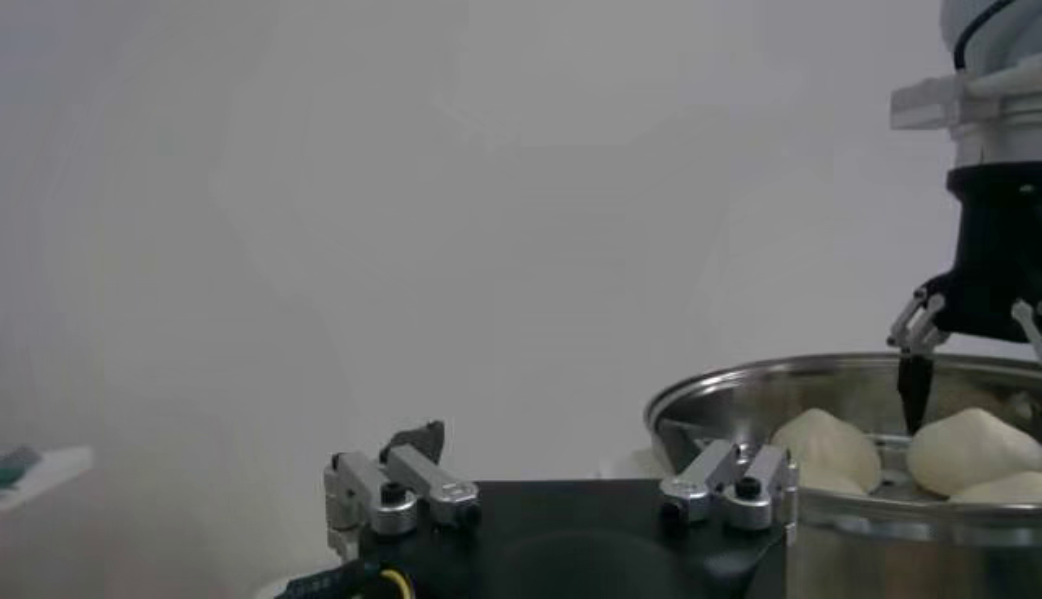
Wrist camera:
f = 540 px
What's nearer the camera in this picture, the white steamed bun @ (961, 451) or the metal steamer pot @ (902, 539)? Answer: metal steamer pot
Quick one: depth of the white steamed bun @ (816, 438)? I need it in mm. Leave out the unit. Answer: 387
